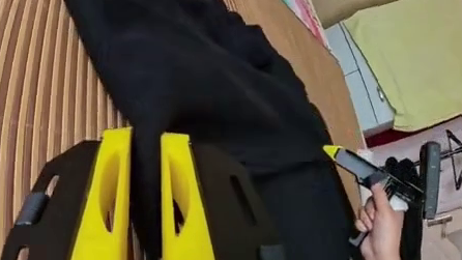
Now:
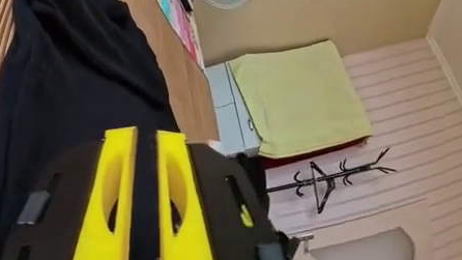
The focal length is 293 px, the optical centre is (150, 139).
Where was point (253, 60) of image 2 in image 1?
[369, 16]
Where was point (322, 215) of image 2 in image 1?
[460, 192]
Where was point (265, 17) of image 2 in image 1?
out of view
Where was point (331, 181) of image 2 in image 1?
out of view
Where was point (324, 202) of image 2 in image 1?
out of view
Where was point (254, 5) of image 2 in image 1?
out of view
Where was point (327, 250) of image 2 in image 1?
out of view
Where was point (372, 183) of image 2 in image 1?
out of view
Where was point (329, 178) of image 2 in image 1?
out of view
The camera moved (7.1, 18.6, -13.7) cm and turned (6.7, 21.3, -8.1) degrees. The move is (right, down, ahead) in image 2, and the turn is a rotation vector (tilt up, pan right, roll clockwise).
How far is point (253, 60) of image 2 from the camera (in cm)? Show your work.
Match in image 1: (369, 16)
Lens distortion: too large to triangulate
Estimated depth: about 218.4 cm
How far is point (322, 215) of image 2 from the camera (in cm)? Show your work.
Match in image 1: (460, 192)
Lens distortion: too large to triangulate
Estimated depth: about 190.7 cm
